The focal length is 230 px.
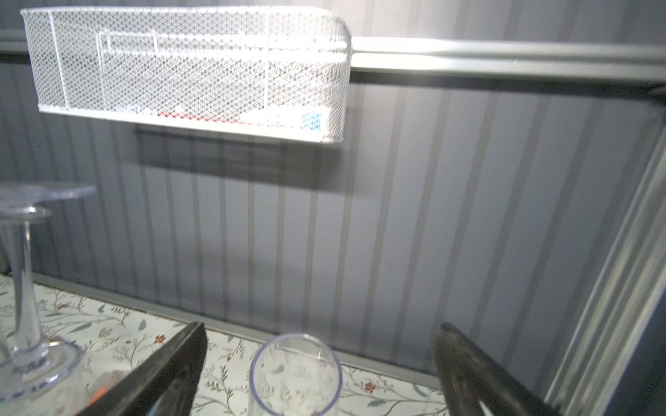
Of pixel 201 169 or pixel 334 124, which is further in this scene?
pixel 201 169

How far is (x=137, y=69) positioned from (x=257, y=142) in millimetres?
166

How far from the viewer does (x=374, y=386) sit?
367 millimetres

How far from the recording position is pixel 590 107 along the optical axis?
28.0cm

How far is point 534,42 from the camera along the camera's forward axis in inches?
10.93

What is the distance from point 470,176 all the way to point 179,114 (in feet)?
1.25

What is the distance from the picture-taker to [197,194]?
0.43m

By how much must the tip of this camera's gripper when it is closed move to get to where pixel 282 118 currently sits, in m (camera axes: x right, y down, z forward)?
(-0.041, -0.139, 0.166)

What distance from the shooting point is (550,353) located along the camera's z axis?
0.36 m

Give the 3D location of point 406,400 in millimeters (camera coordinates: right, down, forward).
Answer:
(129, 279, 350)

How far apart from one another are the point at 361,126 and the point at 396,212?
0.13 meters

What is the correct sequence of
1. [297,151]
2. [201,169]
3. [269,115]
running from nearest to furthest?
[269,115]
[297,151]
[201,169]

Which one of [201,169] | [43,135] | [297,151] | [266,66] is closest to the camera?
[266,66]

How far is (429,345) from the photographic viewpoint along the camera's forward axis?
40.3 centimetres

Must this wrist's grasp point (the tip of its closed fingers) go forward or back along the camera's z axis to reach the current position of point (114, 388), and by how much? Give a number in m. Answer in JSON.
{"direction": "back", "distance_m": 0.035}

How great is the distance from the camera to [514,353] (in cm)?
37.4

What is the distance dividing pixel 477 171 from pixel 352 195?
0.18m

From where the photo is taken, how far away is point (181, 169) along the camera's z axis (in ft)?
1.40

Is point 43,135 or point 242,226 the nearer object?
point 242,226

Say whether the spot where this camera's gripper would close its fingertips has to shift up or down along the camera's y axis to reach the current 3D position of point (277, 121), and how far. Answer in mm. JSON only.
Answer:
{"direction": "up", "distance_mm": 136}

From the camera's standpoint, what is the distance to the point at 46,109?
292 mm

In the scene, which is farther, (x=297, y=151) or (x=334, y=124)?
(x=297, y=151)

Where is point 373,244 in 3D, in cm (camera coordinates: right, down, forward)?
(8.6, 6.4, 38.1)

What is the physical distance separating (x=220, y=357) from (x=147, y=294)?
10.45 inches

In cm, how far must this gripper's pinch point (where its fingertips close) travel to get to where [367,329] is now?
37.7

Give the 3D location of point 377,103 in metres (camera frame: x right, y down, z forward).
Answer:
(0.080, -0.131, 0.329)

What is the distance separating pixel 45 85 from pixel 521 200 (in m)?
0.64
